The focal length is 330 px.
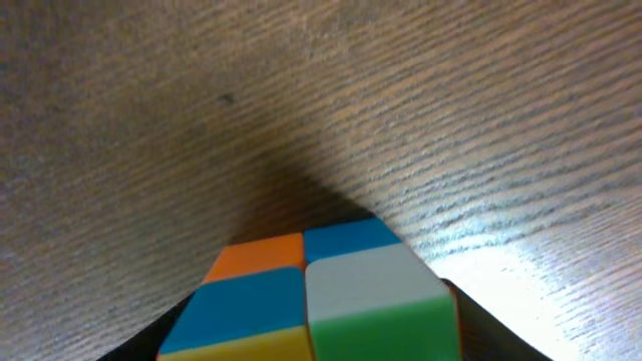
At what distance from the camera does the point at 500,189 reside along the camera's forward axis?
10.2 cm

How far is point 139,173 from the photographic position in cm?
9.5

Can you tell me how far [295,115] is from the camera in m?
0.10

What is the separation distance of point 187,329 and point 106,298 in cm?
5.4

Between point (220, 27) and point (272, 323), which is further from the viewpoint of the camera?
point (220, 27)

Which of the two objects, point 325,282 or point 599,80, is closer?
point 325,282

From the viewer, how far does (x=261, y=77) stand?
9.3cm

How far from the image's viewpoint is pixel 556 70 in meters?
0.10

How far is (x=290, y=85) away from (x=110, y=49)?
0.166 ft

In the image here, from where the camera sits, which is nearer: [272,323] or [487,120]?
[272,323]

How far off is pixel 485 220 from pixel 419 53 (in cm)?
5.6

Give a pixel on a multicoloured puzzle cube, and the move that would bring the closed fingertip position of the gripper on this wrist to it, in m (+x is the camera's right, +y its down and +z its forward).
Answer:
(321, 300), offset (0.001, -0.011, -0.032)

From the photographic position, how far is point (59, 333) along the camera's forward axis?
0.10 m

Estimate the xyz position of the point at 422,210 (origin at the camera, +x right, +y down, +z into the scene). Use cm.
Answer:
(3.3, 1.0, 10.2)

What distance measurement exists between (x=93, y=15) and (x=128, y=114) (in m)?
0.03

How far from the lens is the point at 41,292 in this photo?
3.85 inches

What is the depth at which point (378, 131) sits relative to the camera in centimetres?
9.8

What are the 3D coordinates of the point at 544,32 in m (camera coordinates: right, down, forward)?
(0.068, -0.044, 0.097)
